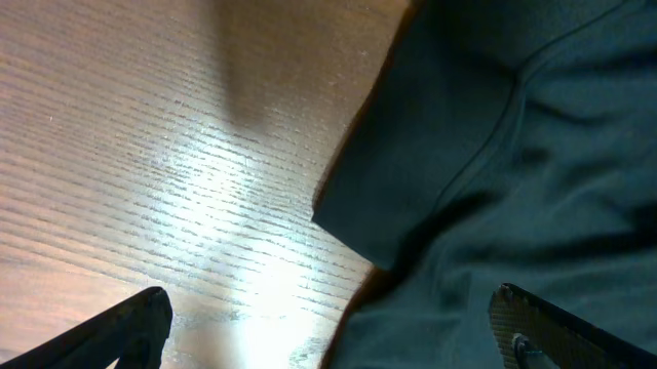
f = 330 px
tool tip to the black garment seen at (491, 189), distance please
Approx. 14.2 cm.
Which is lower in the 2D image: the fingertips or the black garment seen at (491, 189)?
The fingertips.
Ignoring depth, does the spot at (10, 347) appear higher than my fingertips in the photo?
No.
